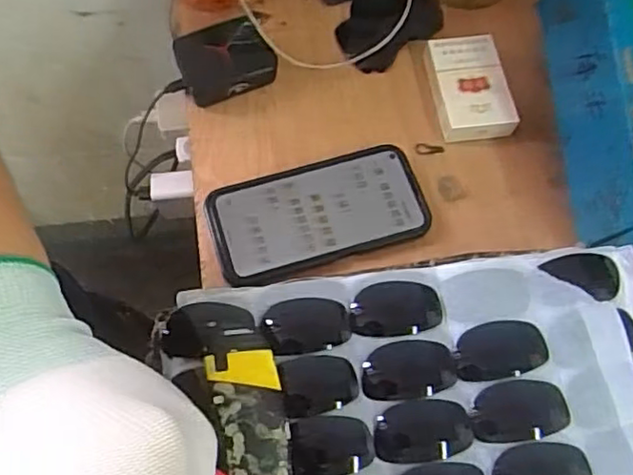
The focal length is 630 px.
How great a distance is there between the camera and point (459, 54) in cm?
54.3

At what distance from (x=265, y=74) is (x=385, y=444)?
1.039 feet

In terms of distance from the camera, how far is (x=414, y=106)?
0.542 metres

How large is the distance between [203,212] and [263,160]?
6.6 cm

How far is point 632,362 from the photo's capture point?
385 mm

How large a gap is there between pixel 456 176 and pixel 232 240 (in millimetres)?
189

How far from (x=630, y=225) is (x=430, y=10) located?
28.2cm

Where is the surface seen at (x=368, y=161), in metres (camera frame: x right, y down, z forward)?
(0.041, -0.060, 0.507)

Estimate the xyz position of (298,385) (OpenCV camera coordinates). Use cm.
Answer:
(-1.1, 9.1, 38.8)

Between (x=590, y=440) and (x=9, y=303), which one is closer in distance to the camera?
(x=9, y=303)

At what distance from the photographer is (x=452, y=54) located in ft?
1.783

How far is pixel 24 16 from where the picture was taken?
684mm

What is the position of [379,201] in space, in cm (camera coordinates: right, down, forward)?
(4.9, -2.8, 49.4)

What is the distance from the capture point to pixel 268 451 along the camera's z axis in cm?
33.1

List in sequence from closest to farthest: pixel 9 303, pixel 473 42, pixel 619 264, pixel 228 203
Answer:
1. pixel 9 303
2. pixel 619 264
3. pixel 228 203
4. pixel 473 42

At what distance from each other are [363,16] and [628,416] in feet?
1.276

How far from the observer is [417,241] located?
1.631 feet

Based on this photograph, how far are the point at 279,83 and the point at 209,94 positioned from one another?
6.2cm

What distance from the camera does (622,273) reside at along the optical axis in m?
0.408

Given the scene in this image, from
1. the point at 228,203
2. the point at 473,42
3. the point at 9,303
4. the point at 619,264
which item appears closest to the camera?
the point at 9,303

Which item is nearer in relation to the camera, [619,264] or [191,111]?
[619,264]

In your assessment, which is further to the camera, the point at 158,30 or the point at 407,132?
the point at 158,30

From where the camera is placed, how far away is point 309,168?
50.4 centimetres
